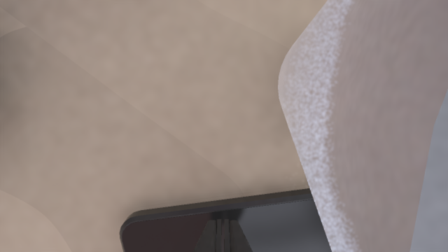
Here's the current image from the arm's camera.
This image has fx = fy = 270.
[INFO] shallower of point (x=185, y=26) and point (x=115, y=230): point (x=185, y=26)
[INFO] depth of the cup at (x=373, y=122) (cm): 1.3
[INFO] measured depth of point (x=26, y=65) (cm): 11.6
[INFO] point (x=154, y=133) z distance from camera (cm): 11.9
[INFO] depth reading for point (x=44, y=150) (cm): 12.4
